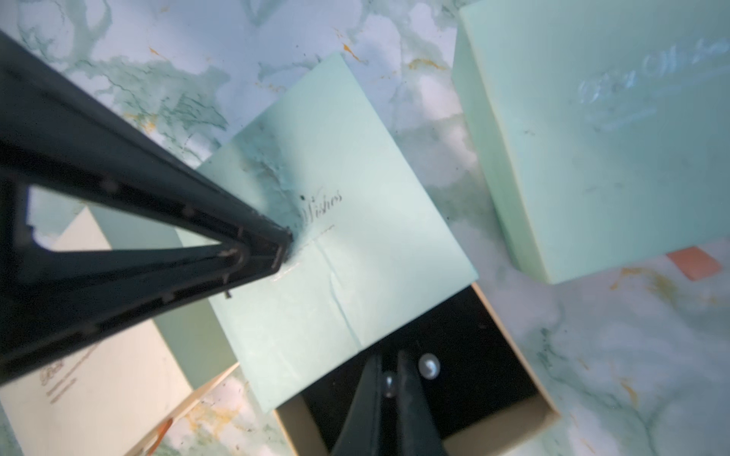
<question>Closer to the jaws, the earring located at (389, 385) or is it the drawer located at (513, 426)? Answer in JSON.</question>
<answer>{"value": "earring"}</answer>
